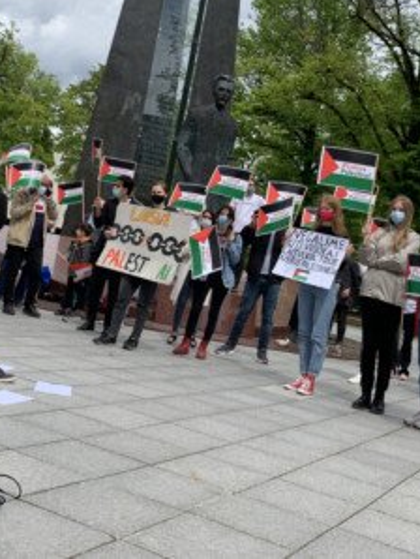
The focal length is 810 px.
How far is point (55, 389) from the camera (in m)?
6.480
